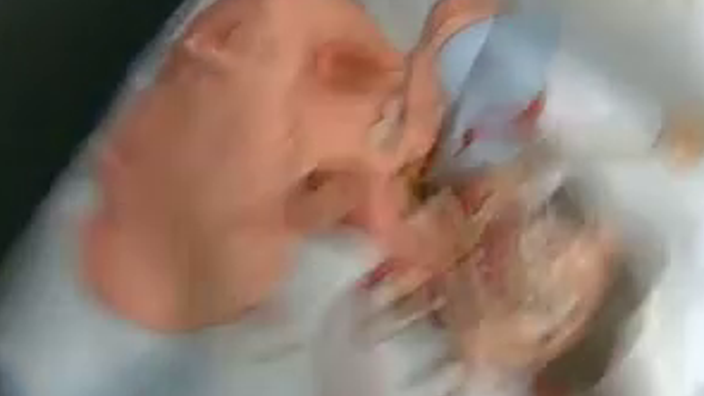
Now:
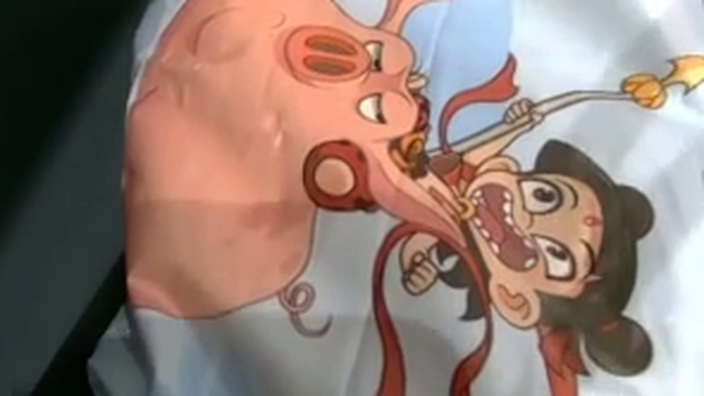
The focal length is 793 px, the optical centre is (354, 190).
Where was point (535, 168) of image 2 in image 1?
moved
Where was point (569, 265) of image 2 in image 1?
moved
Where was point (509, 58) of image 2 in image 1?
moved
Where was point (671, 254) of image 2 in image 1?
moved
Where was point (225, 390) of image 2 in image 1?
moved
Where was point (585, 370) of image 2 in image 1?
moved
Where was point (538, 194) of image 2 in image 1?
moved
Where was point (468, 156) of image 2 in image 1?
moved
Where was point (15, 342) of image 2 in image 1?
out of view
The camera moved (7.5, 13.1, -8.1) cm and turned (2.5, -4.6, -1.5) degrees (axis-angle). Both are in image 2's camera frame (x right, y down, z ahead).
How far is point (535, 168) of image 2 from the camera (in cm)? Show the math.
Same point in image 1: it moved, so can't triangulate
Depth by eye ≈ 9.2 cm
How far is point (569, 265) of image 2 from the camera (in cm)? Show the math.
Same point in image 1: it moved, so can't triangulate
Depth by eye ≈ 8.5 cm
